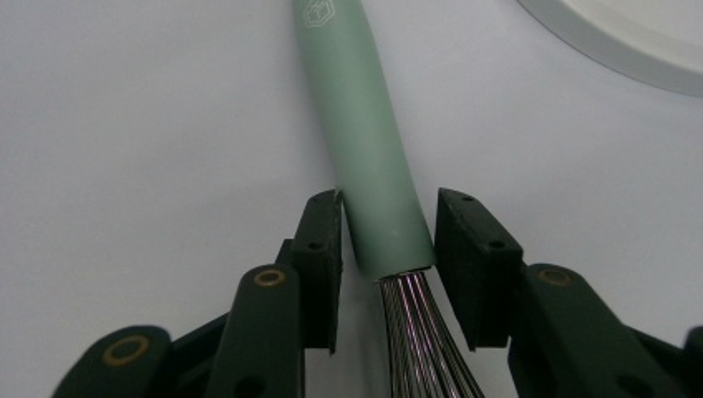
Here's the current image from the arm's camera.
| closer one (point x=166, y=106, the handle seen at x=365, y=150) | The handle seen at x=365, y=150 |
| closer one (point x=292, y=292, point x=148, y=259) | Point x=292, y=292 |
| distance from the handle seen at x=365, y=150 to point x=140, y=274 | 8.5cm |
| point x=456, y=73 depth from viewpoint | 13.3cm |
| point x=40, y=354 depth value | 11.3cm |
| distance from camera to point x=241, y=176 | 12.4cm |
